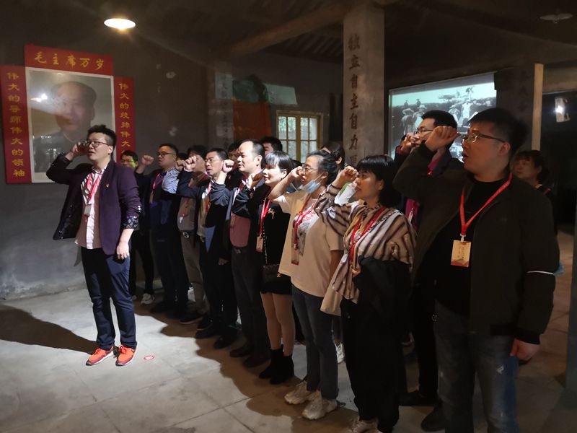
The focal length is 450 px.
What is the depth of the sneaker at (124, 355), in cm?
362.1
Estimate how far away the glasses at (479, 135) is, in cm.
183.0
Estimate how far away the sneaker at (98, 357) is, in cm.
358.5
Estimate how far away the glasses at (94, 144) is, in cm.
345.0
